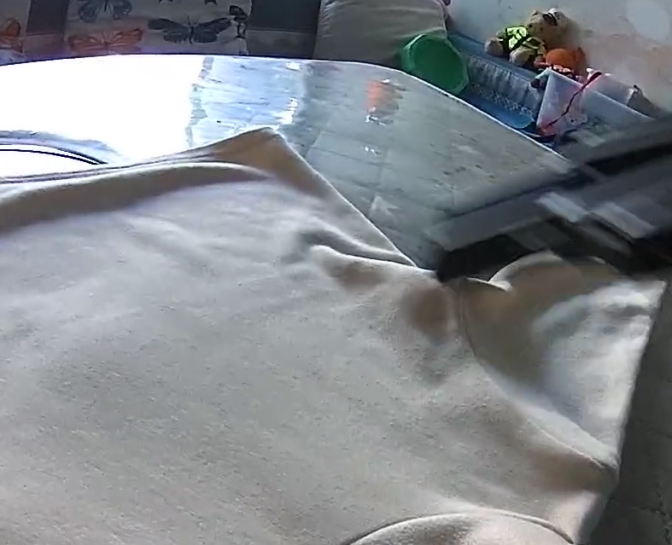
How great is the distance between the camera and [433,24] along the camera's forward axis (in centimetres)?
236.0

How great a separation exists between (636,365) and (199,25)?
187.1cm

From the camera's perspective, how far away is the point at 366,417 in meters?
0.23

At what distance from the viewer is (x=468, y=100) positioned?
7.492ft

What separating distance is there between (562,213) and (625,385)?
0.12 meters

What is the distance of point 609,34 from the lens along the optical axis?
2189 mm

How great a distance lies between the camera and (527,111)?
2263mm

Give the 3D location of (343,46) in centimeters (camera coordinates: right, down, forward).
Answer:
(1.6, -82.3, 219.7)

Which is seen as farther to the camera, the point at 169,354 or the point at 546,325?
the point at 546,325

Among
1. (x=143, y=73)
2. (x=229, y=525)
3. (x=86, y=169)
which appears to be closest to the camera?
(x=229, y=525)

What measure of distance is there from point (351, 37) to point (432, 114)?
165.6 centimetres

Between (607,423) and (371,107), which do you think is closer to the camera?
(607,423)

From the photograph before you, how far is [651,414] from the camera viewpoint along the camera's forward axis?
29.1 centimetres

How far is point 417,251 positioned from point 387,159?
0.16m

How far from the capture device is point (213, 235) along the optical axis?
0.32 metres

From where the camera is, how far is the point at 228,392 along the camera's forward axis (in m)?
0.22

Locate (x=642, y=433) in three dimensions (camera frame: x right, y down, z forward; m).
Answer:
(0.147, 0.072, 0.273)

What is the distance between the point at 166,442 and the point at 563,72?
90.29 inches

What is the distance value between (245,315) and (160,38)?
176.8 centimetres

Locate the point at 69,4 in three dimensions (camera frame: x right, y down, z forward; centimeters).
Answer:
(-76.8, -82.5, 164.0)

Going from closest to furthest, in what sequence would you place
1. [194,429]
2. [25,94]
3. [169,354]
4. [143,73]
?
[194,429], [169,354], [25,94], [143,73]

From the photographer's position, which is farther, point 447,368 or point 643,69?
point 643,69

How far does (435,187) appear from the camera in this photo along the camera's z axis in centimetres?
47.7
